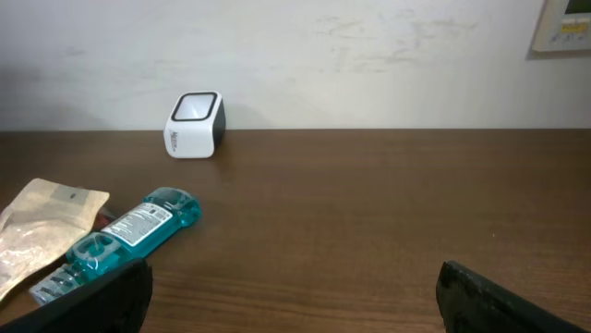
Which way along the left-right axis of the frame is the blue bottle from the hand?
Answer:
left
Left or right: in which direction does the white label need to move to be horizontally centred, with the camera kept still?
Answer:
right
